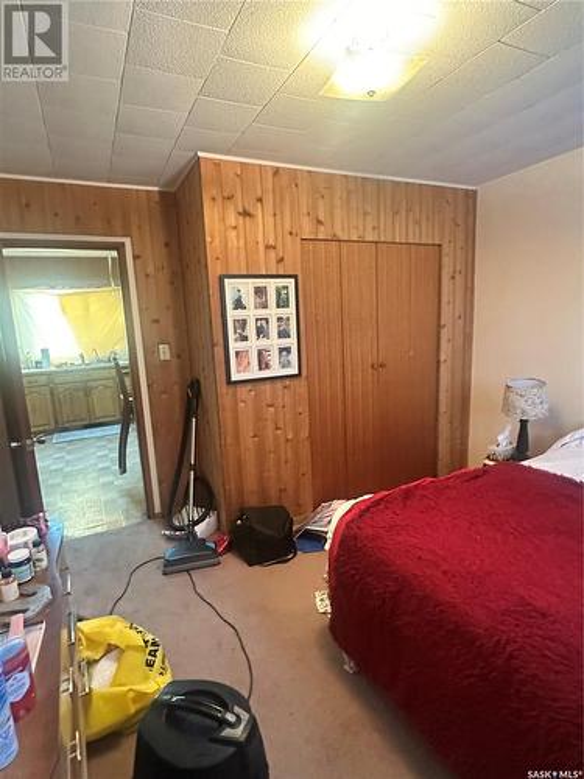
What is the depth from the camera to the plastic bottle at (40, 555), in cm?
135.4
